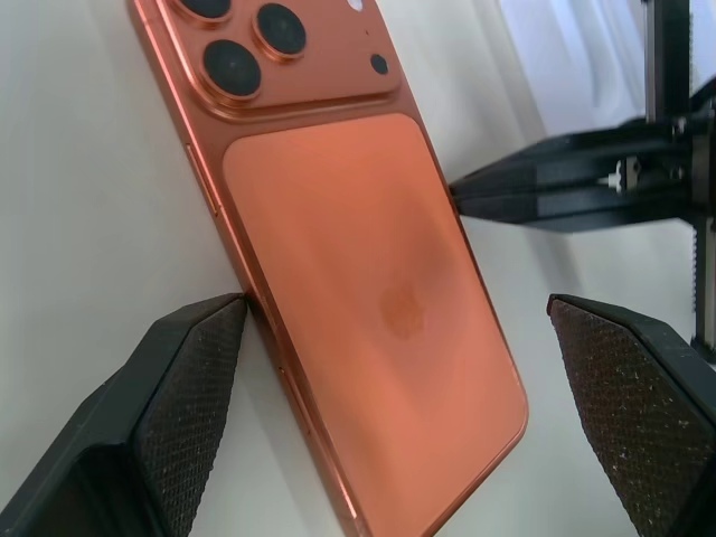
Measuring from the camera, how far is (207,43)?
0.093m

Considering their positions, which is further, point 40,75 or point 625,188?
point 625,188

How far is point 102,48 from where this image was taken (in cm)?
9.4

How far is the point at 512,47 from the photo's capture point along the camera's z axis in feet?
0.670

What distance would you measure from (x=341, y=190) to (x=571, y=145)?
0.249 feet

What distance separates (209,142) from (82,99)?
28 mm

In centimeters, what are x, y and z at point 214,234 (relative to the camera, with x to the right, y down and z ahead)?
(-3.3, -0.8, 10.1)

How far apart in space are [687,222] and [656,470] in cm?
9.4

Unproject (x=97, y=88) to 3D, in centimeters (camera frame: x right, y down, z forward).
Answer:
(-5.5, -3.8, 9.2)

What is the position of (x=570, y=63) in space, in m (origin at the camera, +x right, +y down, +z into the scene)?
(0.111, -0.109, 0.228)

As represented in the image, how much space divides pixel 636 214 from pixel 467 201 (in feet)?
0.170

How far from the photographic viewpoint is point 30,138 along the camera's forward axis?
8.4 cm

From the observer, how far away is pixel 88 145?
0.294 ft

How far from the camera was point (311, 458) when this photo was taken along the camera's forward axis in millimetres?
101

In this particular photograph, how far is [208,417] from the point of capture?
0.255ft

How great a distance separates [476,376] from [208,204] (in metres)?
0.085

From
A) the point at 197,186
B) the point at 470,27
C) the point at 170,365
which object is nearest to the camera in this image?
the point at 170,365

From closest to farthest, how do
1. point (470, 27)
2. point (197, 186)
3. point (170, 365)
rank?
point (170, 365)
point (197, 186)
point (470, 27)

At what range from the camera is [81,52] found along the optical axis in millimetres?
91

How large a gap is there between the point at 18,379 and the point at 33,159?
4.1 centimetres

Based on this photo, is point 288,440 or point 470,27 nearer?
point 288,440

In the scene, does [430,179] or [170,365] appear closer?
[170,365]

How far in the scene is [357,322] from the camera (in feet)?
0.337
